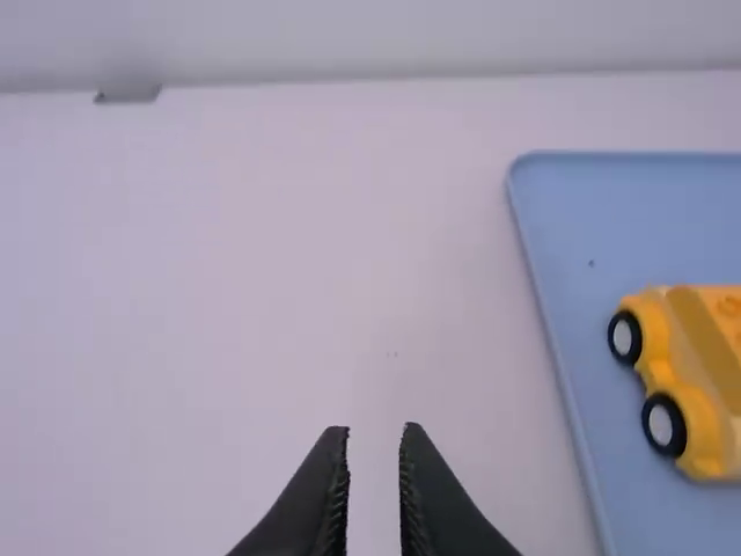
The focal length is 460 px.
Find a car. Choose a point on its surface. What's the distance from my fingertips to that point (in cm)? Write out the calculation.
Where the fingertips would meet: at (375, 449), depth ≈ 9.5 cm
Car: at (675, 333), depth ≈ 21.2 cm
Ahead = object depth - fingertip depth = 21.2 - 9.5 = 11.7 cm
Right of the fingertips ≈ 14.2 cm
Down from the fingertips ≈ -1.1 cm
Distance = √(ahead² + right² + down²) = √(11.7² + 14.2² + (-1.1)²) = 18.4 cm
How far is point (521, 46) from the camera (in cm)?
49.7
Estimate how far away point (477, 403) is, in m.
0.24
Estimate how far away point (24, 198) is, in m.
0.36
